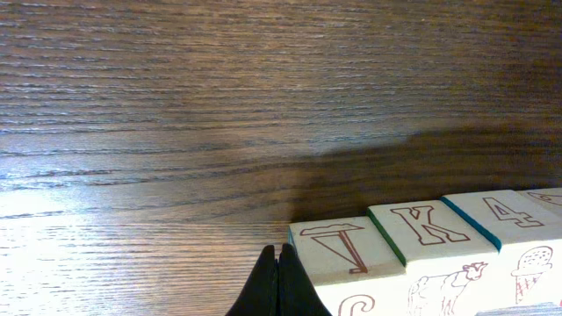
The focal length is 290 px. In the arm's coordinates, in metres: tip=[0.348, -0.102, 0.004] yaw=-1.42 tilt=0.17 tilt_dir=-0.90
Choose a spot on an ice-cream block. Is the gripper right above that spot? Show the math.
Ice-cream block: pixel (514, 222)
Spot straight below the gripper: (274, 234)
Error right in the picture ≈ 0.078 m
Error up in the picture ≈ 0.012 m
Picture right, in the arm's axes = (cos(yaw), sin(yaw)) = (cos(-1.42), sin(-1.42)) = (0.150, -0.989)
Picture up, in the arm's axes = (-sin(yaw), cos(yaw)) = (0.989, 0.150)
Move = error right × picture right + error up × picture up = 0.078 × (0.150, -0.989) + 0.012 × (0.989, 0.150) = (0.024, -0.075) m
Target = tip + move = (0.348, -0.102) + (0.024, -0.075) = (0.372, -0.177) m
Distance to move = √(0.024² + (-0.075)²) = 0.079 m
Lined up (within 0.02 m)? 0.079 ≥ 0.02, so no
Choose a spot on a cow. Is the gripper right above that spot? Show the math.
Cow: pixel (434, 293)
Spot straight below the gripper: (274, 234)
Error right in the picture ≈ 0.046 m
Error up in the picture ≈ -0.004 m
Picture right, in the arm's axes = (cos(yaw), sin(yaw)) = (cos(-1.42), sin(-1.42)) = (0.150, -0.989)
Picture up, in the arm's axes = (-sin(yaw), cos(yaw)) = (0.989, 0.150)
Move = error right × picture right + error up × picture up = 0.046 × (0.150, -0.989) + (-0.004) × (0.989, 0.150) = (0.003, -0.046) m
Target = tip + move = (0.348, -0.102) + (0.003, -0.046) = (0.351, -0.148) m
Distance to move = √(0.003² + (-0.046)²) = 0.046 m
Lined up (within 0.02 m)? 0.046 ≥ 0.02, so no
